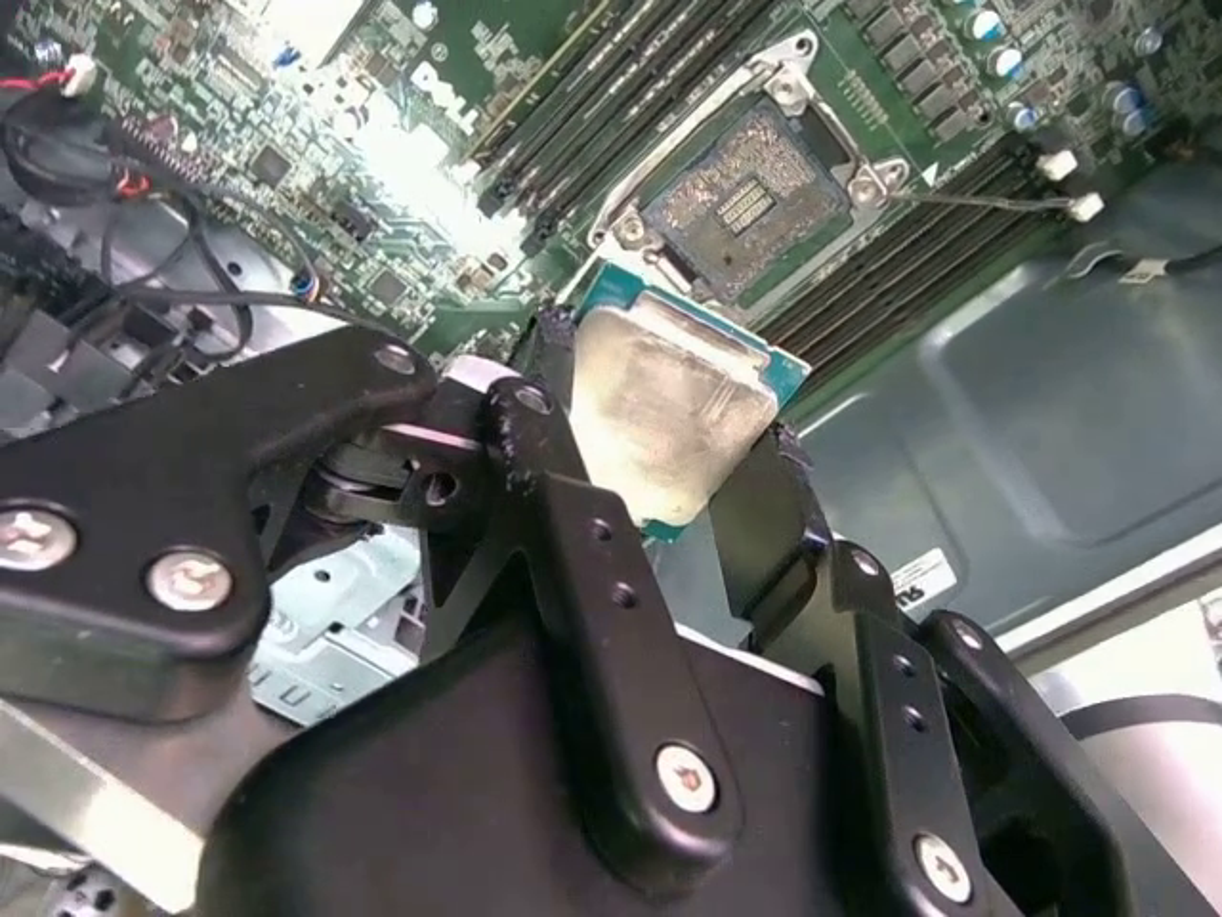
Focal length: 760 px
Wider than 0.03 m? I mean the chip @ (760, 191). Yes or no?
yes
The motherboard — depth? Round it.
0.26 m
